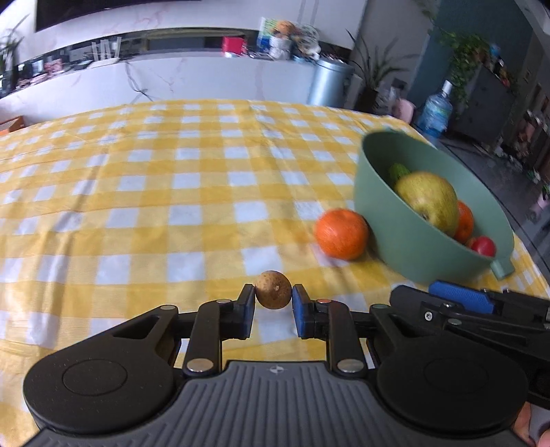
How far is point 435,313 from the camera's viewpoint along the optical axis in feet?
0.397

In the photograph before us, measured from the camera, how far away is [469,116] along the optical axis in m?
1.939

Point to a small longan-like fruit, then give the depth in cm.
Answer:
(274, 290), 14.5 cm

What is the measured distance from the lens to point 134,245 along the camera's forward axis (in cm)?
19.2

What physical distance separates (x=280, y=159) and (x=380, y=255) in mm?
178

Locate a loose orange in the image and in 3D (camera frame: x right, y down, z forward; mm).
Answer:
(341, 234), at (51, 4, 199)

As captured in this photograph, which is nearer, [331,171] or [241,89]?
[331,171]

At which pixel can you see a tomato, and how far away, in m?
[483, 246], 0.189 m

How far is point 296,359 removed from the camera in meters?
0.156

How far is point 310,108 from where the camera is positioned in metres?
0.485

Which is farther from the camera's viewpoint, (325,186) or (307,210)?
(325,186)

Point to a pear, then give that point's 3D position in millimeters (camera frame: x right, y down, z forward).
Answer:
(428, 201), at (108, -20, 158)

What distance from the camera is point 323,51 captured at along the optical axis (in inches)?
62.27

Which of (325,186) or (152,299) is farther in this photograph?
(325,186)

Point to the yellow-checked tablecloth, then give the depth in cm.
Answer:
(154, 192), 24.0 cm

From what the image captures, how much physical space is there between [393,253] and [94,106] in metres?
1.776

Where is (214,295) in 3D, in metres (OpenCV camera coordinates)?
(-0.044, 0.048, 0.179)

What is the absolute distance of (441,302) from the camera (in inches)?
4.84

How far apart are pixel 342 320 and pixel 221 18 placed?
1.876 metres

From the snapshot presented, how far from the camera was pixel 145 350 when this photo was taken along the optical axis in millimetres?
61

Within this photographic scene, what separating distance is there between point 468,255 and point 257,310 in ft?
0.521

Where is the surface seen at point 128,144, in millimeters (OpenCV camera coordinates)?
(-199, -115, 293)

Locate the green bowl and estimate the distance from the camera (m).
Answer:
(406, 248), 0.181 m
